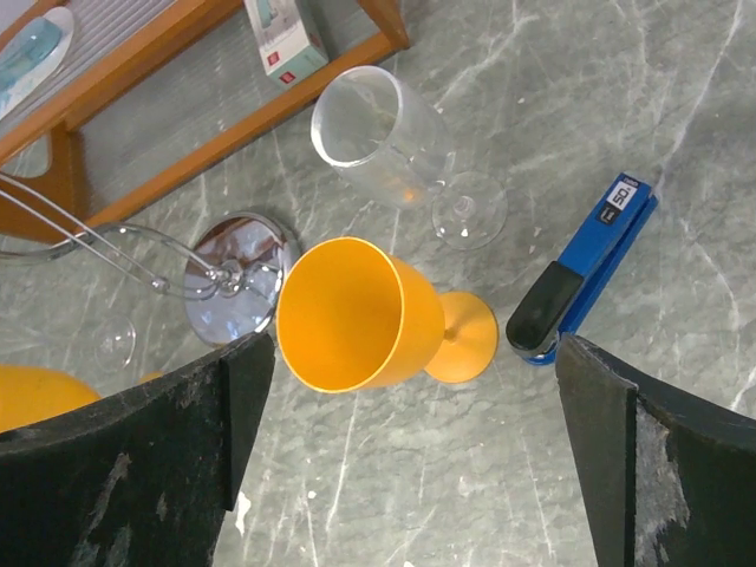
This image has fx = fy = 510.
[request] What about the yellow-orange round cup at x=5, y=396, within 90 cm of the jaw tips?
[reply] yes
[request] Along the approach axis, how far is the blue stapler at x=558, y=301 ahead of the jaws in cm?
[reply] roughly 12.4 cm
[request] How far does the blue stapler at x=558, y=301 sit to either side of the jaws in cm?
[reply] right 8.7 cm
